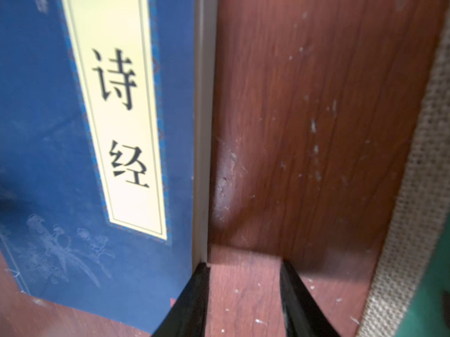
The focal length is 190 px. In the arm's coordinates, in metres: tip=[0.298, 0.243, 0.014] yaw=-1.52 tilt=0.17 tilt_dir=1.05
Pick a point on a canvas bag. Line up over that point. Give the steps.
Canvas bag: at (440, 146)
Where the gripper would land: (250, 271)
Offset right in the image ≈ 0.063 m
Offset up in the image ≈ 0.065 m
Image right, in the arm's axes = (cos(yaw), sin(yaw)) = (cos(-1.52), sin(-1.52)) = (0.051, -0.999)
Image up, in the arm's axes = (-sin(yaw), cos(yaw)) = (0.999, 0.051)
Move = offset right × image right + offset up × image up = 0.063 × (0.051, -0.999) + 0.065 × (0.999, 0.051) = (0.068, -0.060) m
Target = tip + move = (0.298, 0.243) + (0.068, -0.060) = (0.366, 0.183) m
Distance to move = √(0.068² + (-0.060)²) = 0.091 m
Already lined up (within 0.02 m)? 0.091 ≥ 0.02, so no
